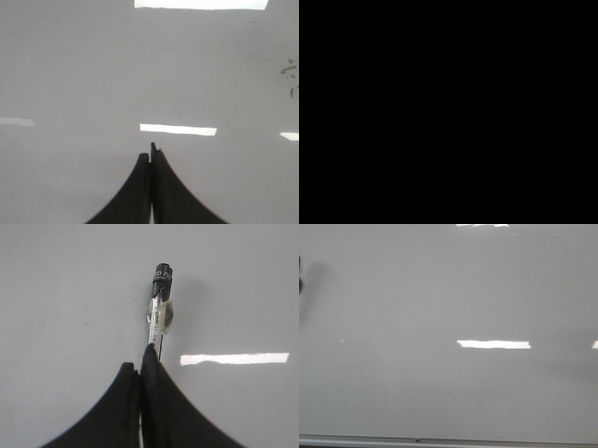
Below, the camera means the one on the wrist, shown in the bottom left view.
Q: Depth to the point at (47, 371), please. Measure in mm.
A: 362 mm
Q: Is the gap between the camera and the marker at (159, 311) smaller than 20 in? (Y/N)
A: Y
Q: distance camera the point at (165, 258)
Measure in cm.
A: 37.8 cm
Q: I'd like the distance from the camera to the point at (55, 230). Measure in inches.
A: 15.2 in
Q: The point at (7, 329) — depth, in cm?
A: 36.9 cm
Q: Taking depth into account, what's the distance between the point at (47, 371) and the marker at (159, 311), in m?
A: 0.144 m
